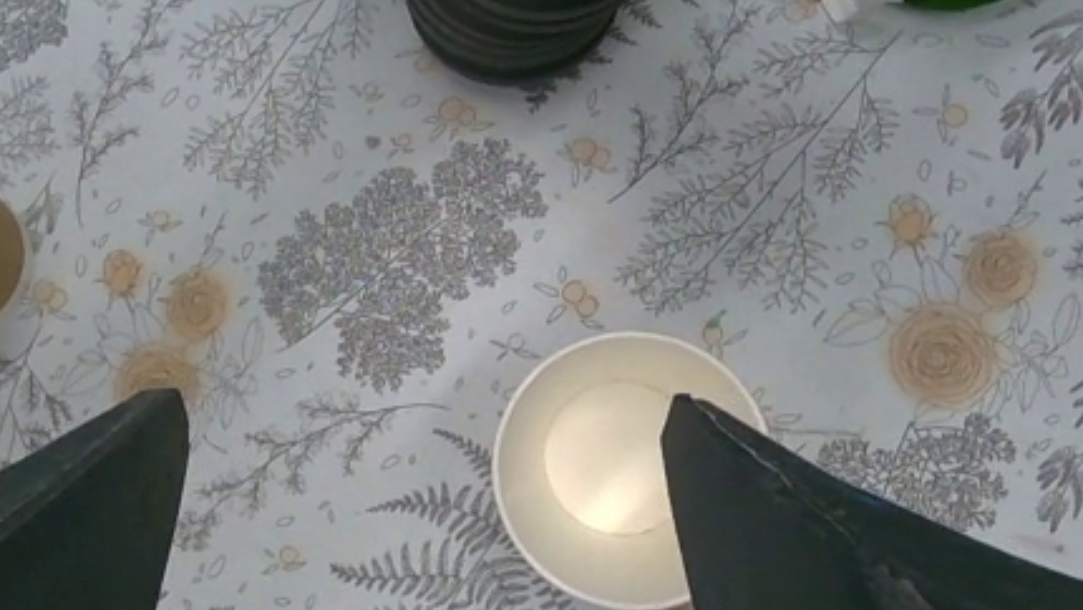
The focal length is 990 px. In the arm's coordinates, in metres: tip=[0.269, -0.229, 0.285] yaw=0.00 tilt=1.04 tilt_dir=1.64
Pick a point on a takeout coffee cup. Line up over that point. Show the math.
Takeout coffee cup: pixel (580, 472)
Where the gripper would land: (499, 441)
Gap right in the image ≈ 0.027 m
Gap up in the image ≈ -0.011 m
Image right, in the arm's axes = (cos(yaw), sin(yaw)) = (cos(0.00), sin(0.00)) = (1.000, 0.000)
Image up, in the arm's axes = (-sin(yaw), cos(yaw)) = (0.000, 1.000)
Move = gap right × image right + gap up × image up = 0.027 × (1.000, 0.000) + (-0.011) × (0.000, 1.000) = (0.027, -0.011) m
New position = tip + move = (0.269, -0.229) + (0.027, -0.011) = (0.296, -0.240) m
Length of the move = √(0.027² + (-0.011)²) = 0.029 m
Lined up to begin with (within 0.02 m)? 0.029 ≥ 0.02, so no
